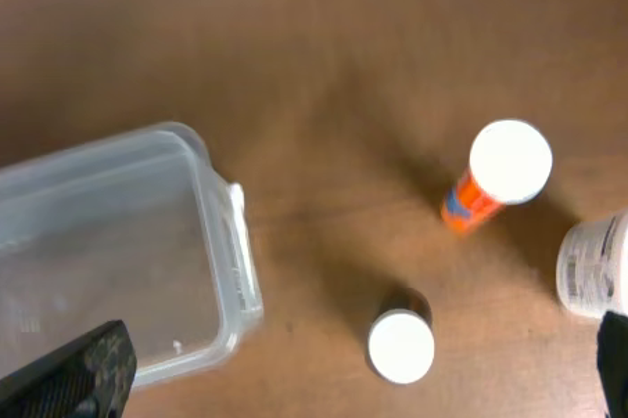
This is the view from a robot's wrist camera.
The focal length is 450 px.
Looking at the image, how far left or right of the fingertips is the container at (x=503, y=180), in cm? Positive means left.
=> -6.7
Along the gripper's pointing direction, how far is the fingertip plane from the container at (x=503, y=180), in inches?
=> 4.1
